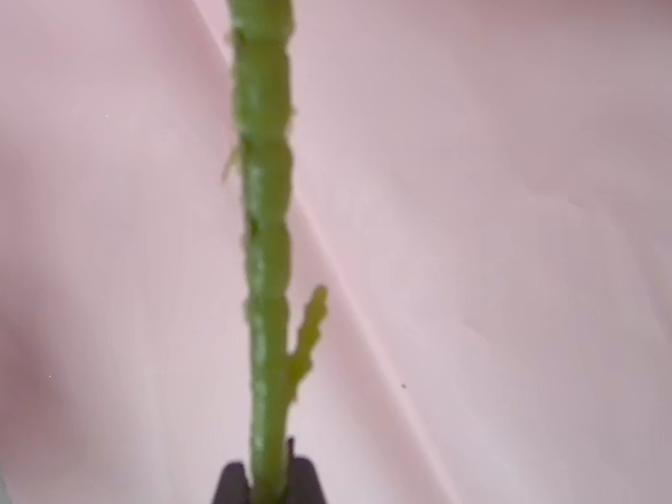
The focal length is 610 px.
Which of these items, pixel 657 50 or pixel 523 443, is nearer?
pixel 657 50

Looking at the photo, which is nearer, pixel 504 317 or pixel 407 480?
pixel 504 317

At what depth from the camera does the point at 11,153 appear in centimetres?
30.4

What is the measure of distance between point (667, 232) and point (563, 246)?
0.082ft

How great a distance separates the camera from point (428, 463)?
0.704ft

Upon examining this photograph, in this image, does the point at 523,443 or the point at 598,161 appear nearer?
the point at 598,161

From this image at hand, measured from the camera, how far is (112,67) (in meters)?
0.26

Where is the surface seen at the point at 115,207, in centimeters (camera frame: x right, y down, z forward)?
(-10.2, -1.9, 27.0)

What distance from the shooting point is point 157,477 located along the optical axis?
28.3 cm

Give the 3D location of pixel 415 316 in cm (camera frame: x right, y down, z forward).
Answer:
(2.4, 1.8, 20.7)

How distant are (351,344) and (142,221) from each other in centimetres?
10.8

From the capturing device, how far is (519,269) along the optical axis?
0.19 meters

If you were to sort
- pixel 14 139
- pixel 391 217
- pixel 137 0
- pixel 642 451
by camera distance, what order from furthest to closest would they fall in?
pixel 14 139 > pixel 137 0 > pixel 391 217 > pixel 642 451

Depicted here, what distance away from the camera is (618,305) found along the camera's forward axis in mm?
178

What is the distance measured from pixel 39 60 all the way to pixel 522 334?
0.25 m

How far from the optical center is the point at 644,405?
0.18 m

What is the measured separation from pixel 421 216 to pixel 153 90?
127mm

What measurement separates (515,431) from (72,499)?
0.23m

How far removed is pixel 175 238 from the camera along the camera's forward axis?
254mm

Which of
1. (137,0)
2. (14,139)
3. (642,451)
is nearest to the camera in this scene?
(642,451)

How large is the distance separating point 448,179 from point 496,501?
0.303 feet

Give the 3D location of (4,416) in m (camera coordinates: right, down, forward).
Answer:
(-0.188, 0.086, 0.341)

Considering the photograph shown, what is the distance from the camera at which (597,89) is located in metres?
0.17
